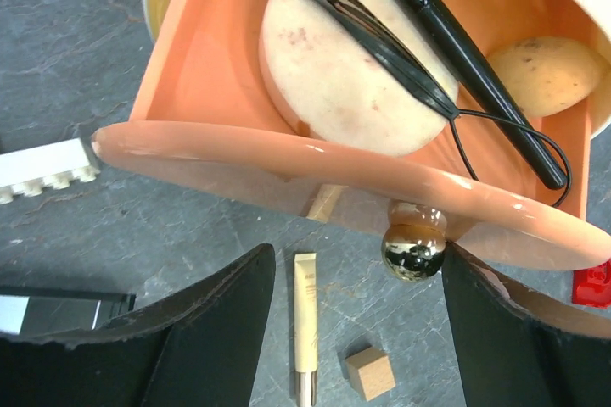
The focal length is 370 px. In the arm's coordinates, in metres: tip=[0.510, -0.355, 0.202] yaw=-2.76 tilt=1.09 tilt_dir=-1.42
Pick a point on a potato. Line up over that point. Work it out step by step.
Potato: at (549, 68)
Spot straight below the gripper: (356, 250)
Error right in the image ≈ 0.083 m
Error up in the image ≈ 0.082 m
Image right, in the arm's axes = (cos(yaw), sin(yaw)) = (cos(-2.76), sin(-2.76)) = (-0.928, -0.372)
Image up, in the arm's axes = (-sin(yaw), cos(yaw)) = (0.372, -0.928)
Move = error right · image right + error up · image up = 0.083 · (-0.928, -0.372) + 0.082 · (0.372, -0.928) = (-0.047, -0.107) m
New position = tip + move = (0.510, -0.355) + (-0.047, -0.107) = (0.463, -0.462) m
Distance to move = √((-0.047)² + (-0.107)²) = 0.117 m
Lined up before the move (within 0.02 m)? 0.117 ≥ 0.02, so no
